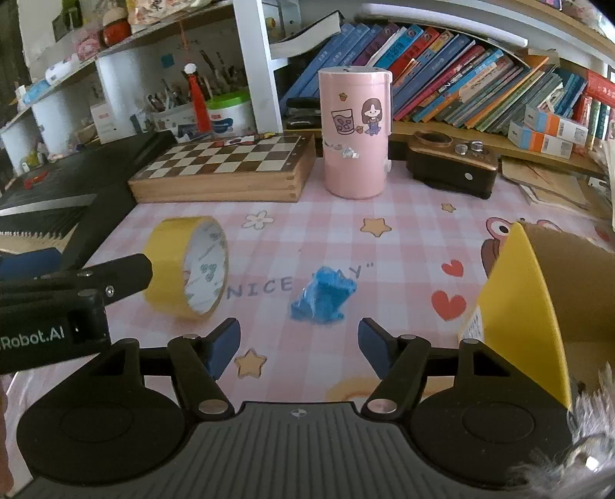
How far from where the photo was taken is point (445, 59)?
14.43 inches

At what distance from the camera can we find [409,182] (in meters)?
0.382

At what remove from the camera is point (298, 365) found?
0.210 metres

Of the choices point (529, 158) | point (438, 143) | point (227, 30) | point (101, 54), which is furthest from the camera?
point (227, 30)

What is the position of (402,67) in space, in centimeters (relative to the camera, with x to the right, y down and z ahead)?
(18.5, -32.9, 40.1)

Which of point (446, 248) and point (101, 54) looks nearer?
point (446, 248)

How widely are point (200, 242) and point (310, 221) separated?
0.140 meters

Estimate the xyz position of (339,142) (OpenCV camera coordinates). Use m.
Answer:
(0.051, -0.131, 0.317)

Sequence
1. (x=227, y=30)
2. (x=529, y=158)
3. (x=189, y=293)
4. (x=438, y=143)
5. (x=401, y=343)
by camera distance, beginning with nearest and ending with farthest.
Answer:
(x=401, y=343) → (x=189, y=293) → (x=438, y=143) → (x=529, y=158) → (x=227, y=30)

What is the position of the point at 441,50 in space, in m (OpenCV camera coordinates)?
(0.252, -0.355, 0.358)

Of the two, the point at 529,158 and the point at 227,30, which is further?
the point at 227,30

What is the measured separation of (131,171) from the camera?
0.438 m

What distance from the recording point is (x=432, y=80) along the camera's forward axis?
399 millimetres

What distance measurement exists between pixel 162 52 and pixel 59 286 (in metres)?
0.874

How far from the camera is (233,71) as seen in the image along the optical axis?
58.4 centimetres

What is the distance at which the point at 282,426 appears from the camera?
0.166ft

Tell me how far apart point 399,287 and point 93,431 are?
253mm

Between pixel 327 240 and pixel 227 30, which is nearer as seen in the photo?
pixel 327 240

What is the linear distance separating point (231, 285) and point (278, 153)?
0.205 meters

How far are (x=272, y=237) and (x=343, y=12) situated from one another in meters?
0.536

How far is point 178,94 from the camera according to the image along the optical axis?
597mm

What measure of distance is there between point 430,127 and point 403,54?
0.143m

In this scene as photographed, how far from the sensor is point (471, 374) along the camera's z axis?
2.44 inches
